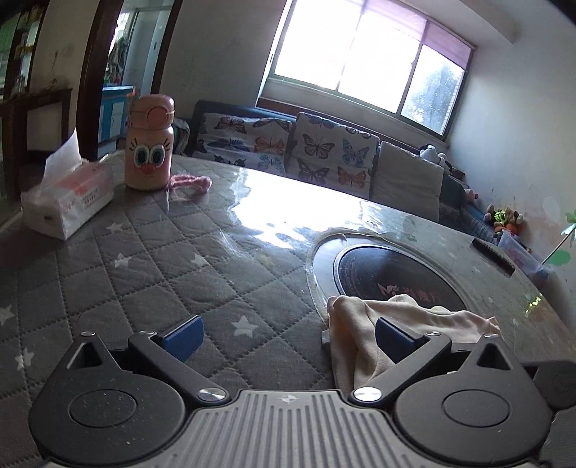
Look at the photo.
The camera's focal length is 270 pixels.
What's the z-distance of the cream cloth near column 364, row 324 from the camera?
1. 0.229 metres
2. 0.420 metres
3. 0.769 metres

1.

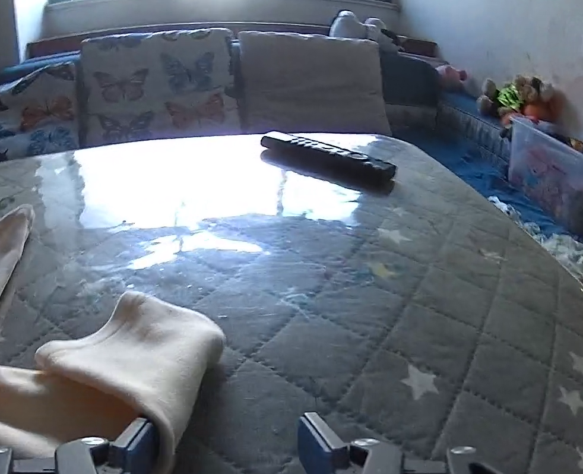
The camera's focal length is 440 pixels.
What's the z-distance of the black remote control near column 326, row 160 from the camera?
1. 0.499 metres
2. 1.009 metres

1.

